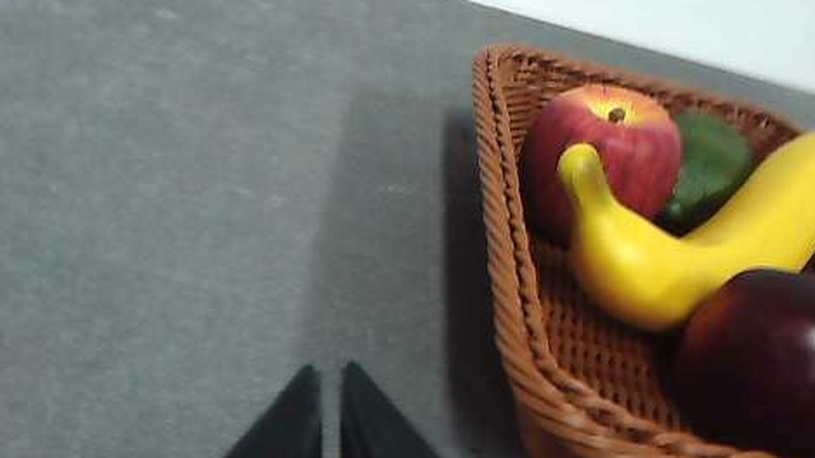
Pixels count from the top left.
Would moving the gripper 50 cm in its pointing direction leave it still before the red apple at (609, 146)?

no

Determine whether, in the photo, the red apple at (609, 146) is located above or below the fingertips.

above

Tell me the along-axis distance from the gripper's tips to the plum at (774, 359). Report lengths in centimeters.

12.2 cm

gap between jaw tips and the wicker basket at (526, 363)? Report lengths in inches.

4.5 in

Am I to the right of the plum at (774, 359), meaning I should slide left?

no

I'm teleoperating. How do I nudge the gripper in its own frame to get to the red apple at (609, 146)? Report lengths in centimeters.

right by 11.7 cm, then down by 2.6 cm, then forward by 21.8 cm

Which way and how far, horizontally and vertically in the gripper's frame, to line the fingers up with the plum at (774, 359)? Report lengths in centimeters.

right by 14.5 cm, then down by 7.1 cm

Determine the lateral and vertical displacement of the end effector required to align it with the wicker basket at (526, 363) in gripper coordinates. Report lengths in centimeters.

right by 5.4 cm, then down by 5.1 cm

